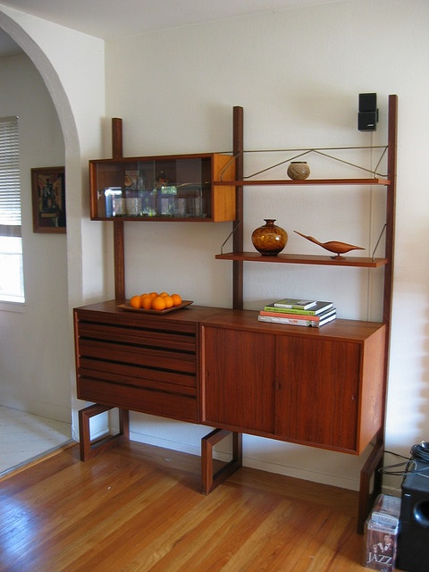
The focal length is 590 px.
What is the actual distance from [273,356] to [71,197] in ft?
5.35

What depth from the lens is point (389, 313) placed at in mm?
2861

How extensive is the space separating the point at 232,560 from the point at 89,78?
2724 mm

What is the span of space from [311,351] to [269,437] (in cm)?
50

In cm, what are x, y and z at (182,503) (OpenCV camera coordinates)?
(-16, 110, 297)

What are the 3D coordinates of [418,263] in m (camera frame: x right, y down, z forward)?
(0.97, -0.11, 2.79)

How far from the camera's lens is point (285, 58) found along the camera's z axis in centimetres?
301

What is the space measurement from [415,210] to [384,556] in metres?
1.54

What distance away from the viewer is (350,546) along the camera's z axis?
2.60m

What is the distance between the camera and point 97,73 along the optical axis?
3537 mm

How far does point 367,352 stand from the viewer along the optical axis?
260 centimetres

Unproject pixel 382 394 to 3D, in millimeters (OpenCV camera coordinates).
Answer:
(831, 538, 2910)

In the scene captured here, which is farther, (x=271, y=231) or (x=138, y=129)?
(x=138, y=129)

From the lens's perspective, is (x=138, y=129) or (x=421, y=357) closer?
(x=421, y=357)

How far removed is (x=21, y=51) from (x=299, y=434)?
10.1 ft

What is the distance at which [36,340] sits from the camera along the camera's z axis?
4.27m

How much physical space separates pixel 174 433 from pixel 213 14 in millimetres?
2398

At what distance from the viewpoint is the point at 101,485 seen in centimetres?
315

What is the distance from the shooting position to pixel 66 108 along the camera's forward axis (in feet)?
11.2

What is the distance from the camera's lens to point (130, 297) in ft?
12.1
